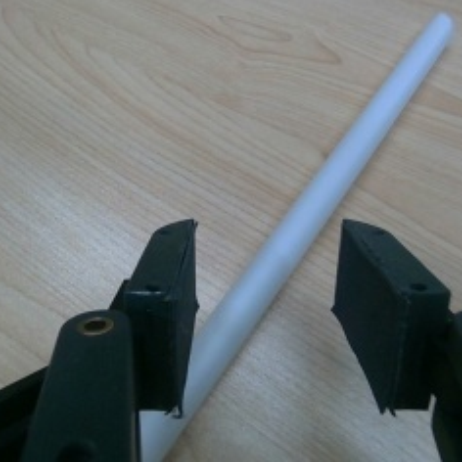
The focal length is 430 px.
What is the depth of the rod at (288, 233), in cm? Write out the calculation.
Actual size: about 1.2 cm
Edge pixels: (277, 225), (307, 247)
Apparent size = sqrt((307 - 277)^2 + (247 - 225)^2) = 37 px
Depth = focal length * actual size / apparent size = 430 * 1.2 / 37 = 13.9 cm
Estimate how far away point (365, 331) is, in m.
0.085
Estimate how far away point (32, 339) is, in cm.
12.6
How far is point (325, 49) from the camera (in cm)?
18.5
